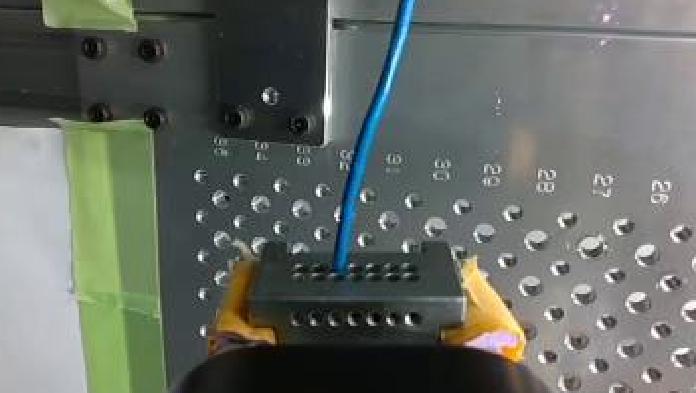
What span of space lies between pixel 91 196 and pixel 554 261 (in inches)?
8.61

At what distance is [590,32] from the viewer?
213 mm

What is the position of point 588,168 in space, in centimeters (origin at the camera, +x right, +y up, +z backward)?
(9.1, 1.0, -22.6)

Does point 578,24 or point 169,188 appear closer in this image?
point 578,24

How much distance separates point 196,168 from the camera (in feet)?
0.901

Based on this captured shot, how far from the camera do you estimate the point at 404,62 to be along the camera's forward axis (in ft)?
0.770

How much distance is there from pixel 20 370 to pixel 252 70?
0.235 m

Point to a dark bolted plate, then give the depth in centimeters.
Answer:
(269, 46), 24.5 centimeters

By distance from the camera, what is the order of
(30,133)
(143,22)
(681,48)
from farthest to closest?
1. (30,133)
2. (143,22)
3. (681,48)

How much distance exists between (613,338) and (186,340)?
0.655 ft

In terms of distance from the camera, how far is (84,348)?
325mm

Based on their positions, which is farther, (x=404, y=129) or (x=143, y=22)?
(x=143, y=22)

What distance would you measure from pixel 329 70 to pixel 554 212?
0.106 meters

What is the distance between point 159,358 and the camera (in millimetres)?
312

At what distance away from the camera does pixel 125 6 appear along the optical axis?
0.857ft

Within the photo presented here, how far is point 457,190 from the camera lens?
242mm

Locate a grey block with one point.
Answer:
[358, 313]

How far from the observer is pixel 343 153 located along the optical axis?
0.252m

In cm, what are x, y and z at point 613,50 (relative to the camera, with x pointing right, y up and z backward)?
(9.4, 5.2, -21.3)
